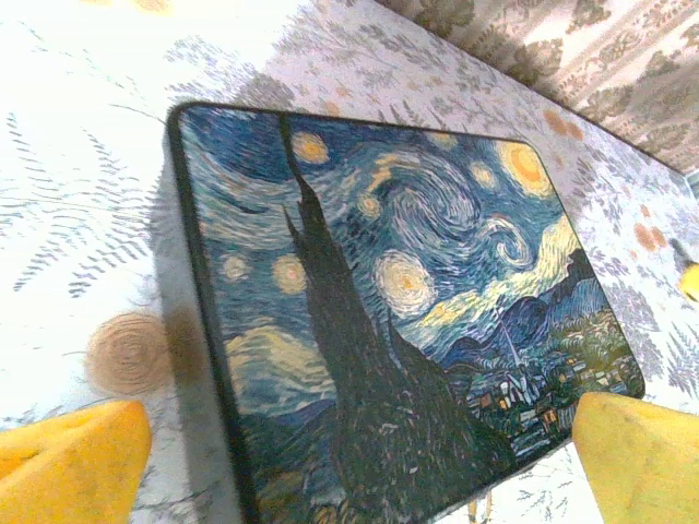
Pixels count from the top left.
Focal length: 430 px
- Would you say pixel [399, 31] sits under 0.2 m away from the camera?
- no
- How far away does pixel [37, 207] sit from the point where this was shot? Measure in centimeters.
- The camera is 20.5 cm from pixel [37, 207].
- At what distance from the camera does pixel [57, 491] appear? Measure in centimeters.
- I'd say 6.8 cm.
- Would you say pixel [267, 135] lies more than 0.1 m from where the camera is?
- yes
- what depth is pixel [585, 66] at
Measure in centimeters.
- Roughly 52.3 cm.
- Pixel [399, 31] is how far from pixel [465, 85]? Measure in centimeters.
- Somewhere around 9.0 cm.
